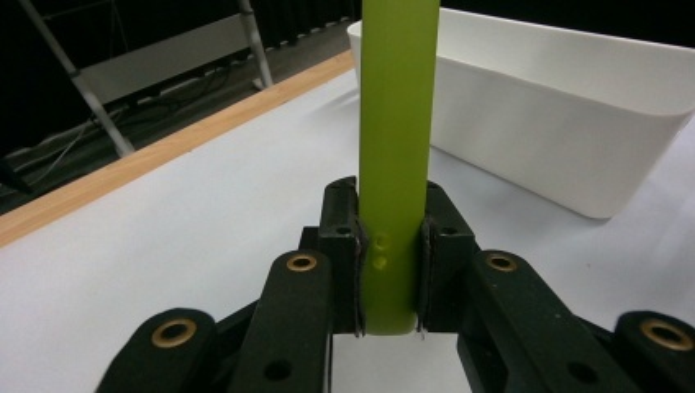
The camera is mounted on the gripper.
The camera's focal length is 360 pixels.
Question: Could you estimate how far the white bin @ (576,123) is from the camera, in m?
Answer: roughly 0.225 m

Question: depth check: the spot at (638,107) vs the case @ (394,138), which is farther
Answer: the spot at (638,107)

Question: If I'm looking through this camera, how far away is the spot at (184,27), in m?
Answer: roughly 1.788 m

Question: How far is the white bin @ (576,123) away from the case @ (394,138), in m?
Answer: roughly 0.200 m

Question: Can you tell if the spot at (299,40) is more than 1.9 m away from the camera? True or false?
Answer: true

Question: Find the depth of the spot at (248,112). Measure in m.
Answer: roughly 0.493 m

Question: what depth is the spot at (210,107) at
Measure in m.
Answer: roughly 1.872 m

